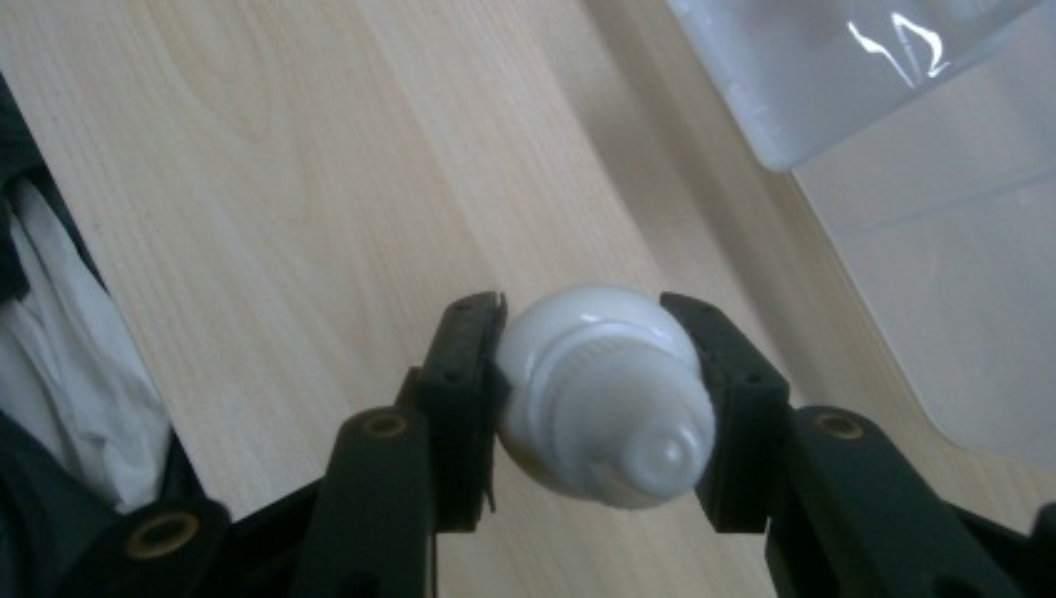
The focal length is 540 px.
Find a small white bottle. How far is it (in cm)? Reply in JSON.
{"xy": [606, 422], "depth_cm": 6.7}
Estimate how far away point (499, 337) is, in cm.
9.6
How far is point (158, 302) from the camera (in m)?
0.17
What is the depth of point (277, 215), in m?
0.17
